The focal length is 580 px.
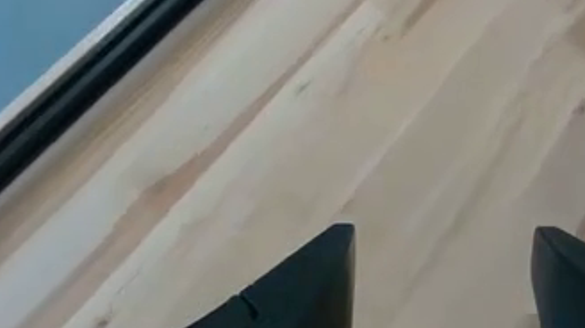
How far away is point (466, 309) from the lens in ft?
1.149

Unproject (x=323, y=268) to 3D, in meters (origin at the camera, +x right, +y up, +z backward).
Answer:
(0.005, -0.015, -0.086)

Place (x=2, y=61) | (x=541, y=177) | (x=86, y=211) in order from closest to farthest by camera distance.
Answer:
(x=541, y=177) → (x=86, y=211) → (x=2, y=61)

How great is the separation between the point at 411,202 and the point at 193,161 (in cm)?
14.9

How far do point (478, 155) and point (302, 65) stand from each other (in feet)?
0.472

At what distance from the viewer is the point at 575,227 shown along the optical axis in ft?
1.180

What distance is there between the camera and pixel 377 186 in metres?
0.387

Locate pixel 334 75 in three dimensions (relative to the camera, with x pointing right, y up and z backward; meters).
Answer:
(0.032, 0.064, -0.421)

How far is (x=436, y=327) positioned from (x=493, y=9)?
0.245m

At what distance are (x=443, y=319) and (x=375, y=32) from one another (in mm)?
214

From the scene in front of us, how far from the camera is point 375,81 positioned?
0.416 metres

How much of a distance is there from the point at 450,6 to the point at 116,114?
25.6 cm

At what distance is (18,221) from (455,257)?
0.921 feet

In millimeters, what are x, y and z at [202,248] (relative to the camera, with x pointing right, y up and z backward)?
(-55, -54, -385)

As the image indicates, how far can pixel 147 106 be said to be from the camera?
0.427 m

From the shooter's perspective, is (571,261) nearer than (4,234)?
Yes

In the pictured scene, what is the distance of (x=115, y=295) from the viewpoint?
15.01 inches

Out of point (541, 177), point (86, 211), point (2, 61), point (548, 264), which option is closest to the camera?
point (548, 264)

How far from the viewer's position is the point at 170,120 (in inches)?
16.58

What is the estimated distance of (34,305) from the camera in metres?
0.385

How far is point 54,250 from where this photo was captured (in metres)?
0.396

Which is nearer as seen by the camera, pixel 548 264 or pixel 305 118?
pixel 548 264
